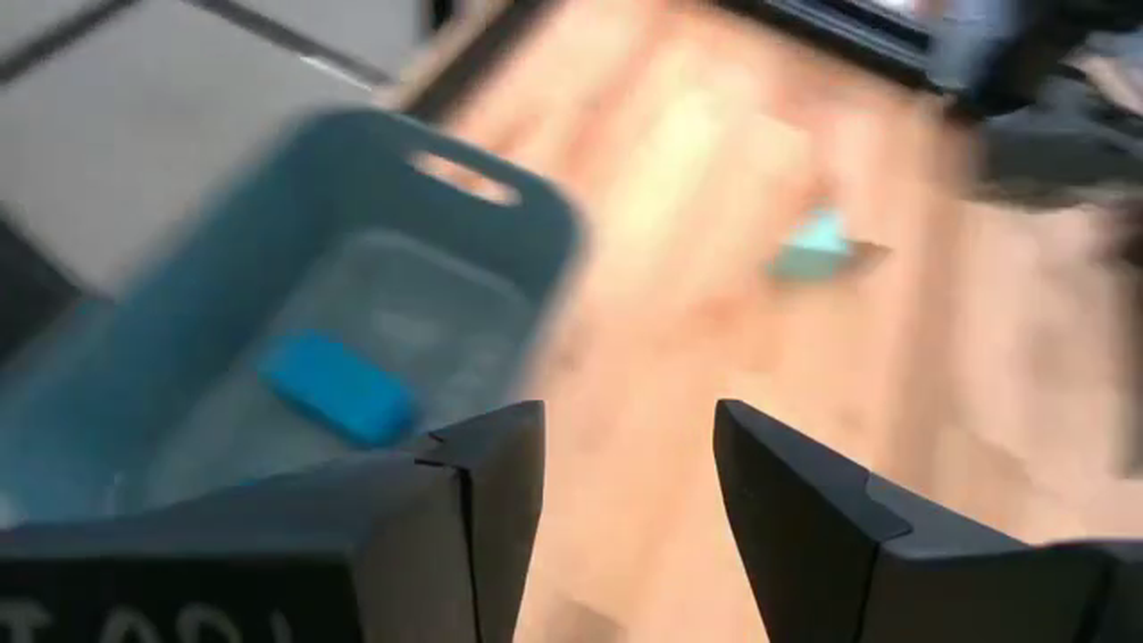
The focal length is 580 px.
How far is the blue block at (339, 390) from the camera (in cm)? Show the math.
Real span ≈ 3.3 cm
Endpoints: (320, 423), (360, 356)
Span in pixels = √((360 − 320)² + (423 − 356)²) = 78 px
Distance from the camera = focal length × real span / span in pixels = 580 × 3.3 / 78 = 24.5 cm
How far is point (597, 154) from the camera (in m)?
0.386
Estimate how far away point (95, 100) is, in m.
1.391
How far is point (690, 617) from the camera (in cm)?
25.8
